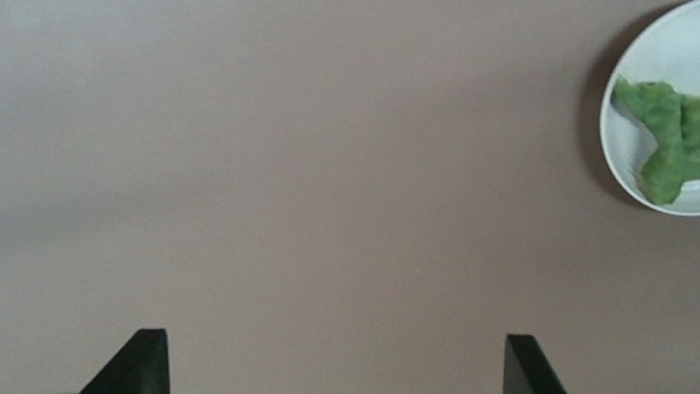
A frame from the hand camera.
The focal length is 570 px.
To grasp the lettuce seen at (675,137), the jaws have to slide right.
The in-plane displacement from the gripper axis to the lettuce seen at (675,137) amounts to 27.1 cm right and 4.1 cm up.
